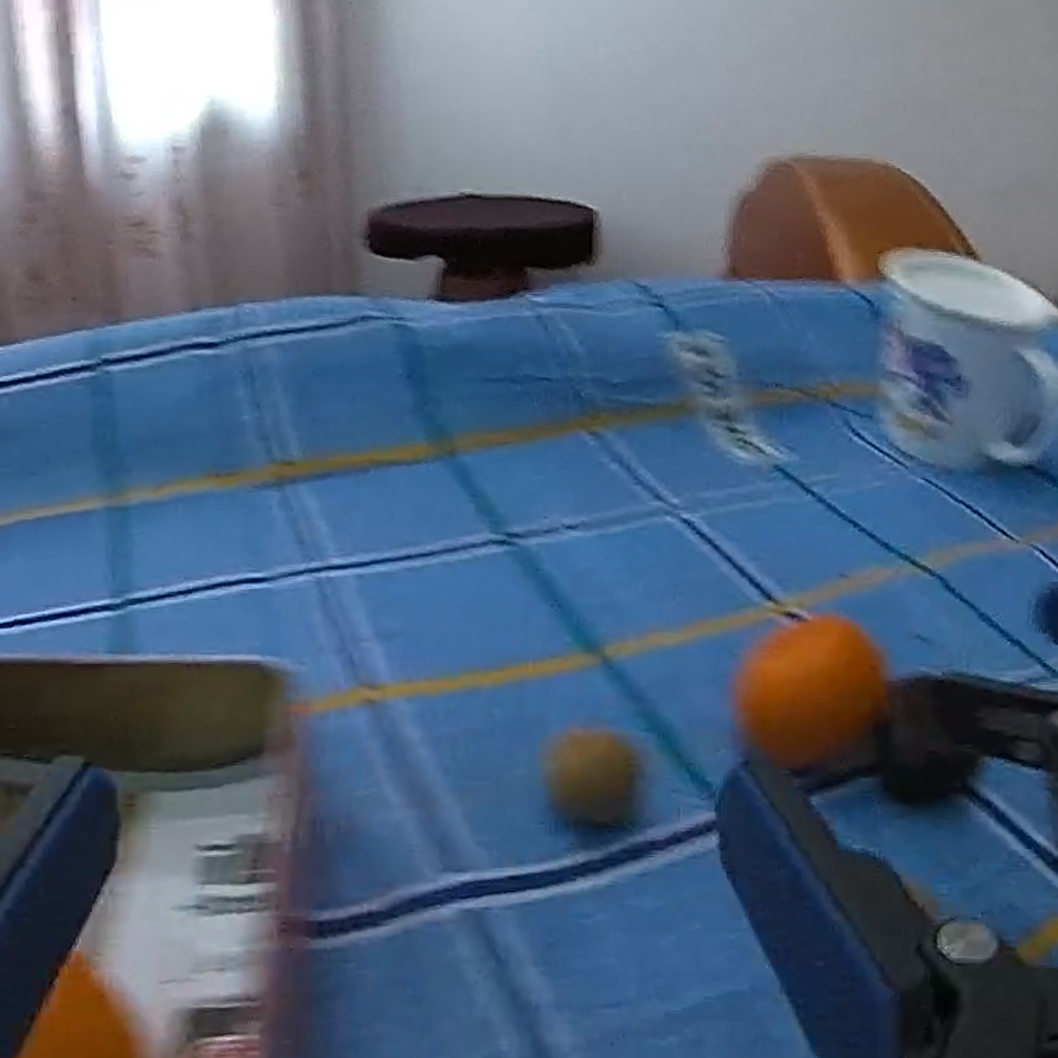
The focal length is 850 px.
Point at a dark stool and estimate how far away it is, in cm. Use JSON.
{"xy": [480, 235], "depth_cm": 194.3}
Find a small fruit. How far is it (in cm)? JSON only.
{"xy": [592, 774], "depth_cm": 21.0}
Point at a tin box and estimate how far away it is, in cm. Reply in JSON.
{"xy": [49, 681], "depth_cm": 21.2}
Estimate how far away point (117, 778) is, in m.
0.23
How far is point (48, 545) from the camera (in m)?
0.35
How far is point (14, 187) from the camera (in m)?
1.19
